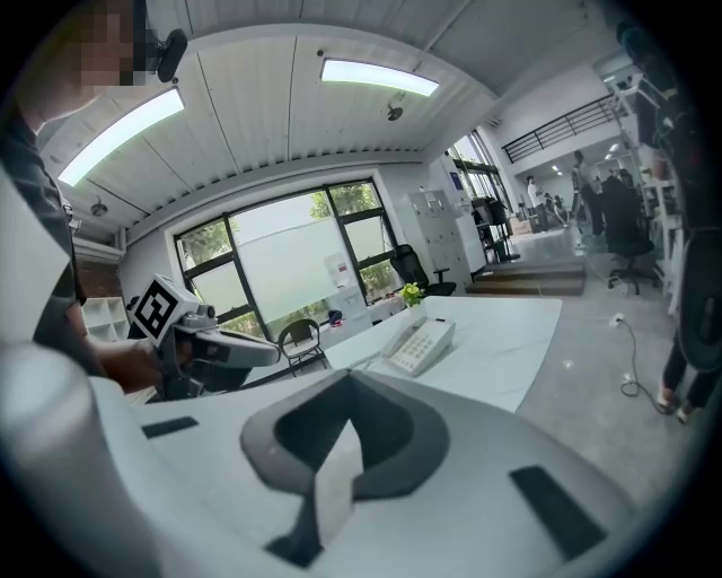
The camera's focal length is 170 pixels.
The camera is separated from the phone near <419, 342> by 0.5 m.
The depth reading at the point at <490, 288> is 2.3 m.
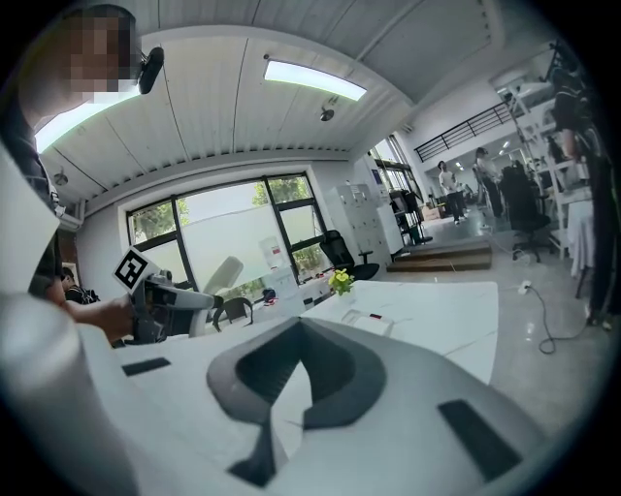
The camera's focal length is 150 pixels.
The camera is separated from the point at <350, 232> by 2.4 m.
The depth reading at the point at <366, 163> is 3.7 m.
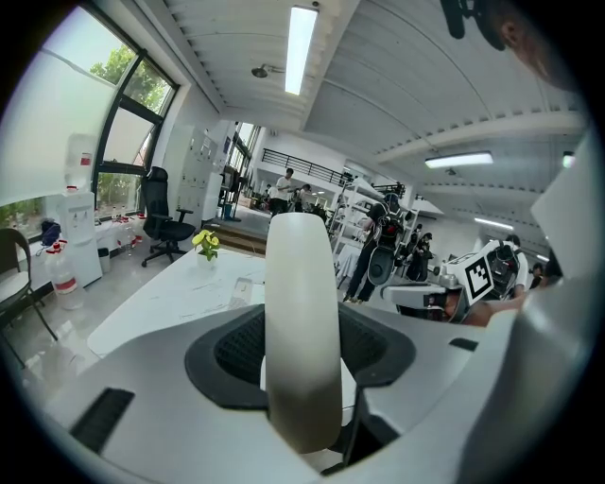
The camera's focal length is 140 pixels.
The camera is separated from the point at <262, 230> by 3.5 m.
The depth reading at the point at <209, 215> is 2.8 m.
